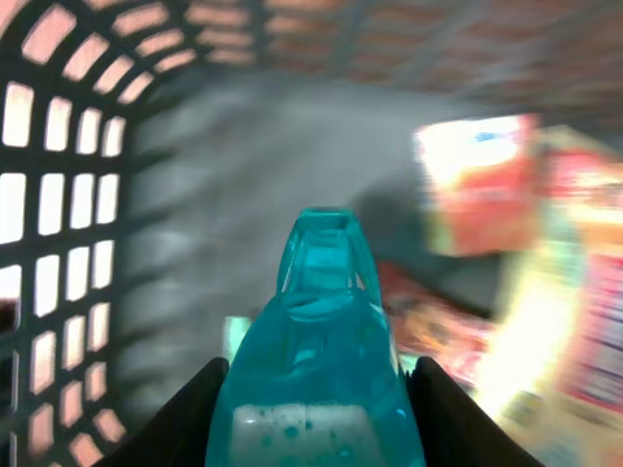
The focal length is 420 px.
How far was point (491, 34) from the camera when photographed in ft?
0.519

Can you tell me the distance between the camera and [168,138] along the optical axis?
24.1cm

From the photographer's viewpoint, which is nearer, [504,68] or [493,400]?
[504,68]

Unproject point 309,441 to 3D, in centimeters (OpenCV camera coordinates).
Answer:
(0.0, 3.4, 6.9)

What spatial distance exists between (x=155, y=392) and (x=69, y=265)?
0.357 feet

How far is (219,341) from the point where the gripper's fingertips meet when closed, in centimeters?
17.8

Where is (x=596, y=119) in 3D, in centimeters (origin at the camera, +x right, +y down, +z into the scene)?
(15.9, -6.3, 23.4)

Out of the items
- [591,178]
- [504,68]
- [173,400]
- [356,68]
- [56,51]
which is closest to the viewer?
[173,400]

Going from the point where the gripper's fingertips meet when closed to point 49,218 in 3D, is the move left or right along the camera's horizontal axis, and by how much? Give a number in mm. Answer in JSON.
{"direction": "left", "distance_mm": 109}

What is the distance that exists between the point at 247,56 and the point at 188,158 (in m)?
0.068

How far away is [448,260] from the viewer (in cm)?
25.9

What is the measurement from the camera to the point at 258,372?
0.078 meters

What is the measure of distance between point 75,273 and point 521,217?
0.762 feet

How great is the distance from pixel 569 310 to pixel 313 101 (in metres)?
0.190

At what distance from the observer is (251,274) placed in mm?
257

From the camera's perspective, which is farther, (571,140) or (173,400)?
(571,140)

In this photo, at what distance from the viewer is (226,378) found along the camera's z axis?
0.282ft

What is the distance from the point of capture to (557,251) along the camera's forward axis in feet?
0.793

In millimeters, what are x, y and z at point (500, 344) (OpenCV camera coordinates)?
(111, 65, 247)

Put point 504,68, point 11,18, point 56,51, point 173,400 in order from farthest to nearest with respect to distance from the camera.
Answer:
point 504,68
point 56,51
point 11,18
point 173,400

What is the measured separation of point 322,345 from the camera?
82 millimetres

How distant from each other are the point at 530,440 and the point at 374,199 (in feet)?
0.546

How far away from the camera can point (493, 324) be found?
255 millimetres

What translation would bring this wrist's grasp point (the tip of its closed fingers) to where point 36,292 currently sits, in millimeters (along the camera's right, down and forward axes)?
(-114, -9, 79)

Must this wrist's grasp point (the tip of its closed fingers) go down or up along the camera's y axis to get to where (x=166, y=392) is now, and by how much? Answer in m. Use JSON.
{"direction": "down", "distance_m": 0.066}

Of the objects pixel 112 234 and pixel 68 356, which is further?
pixel 112 234

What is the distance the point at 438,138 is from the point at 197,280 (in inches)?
6.38
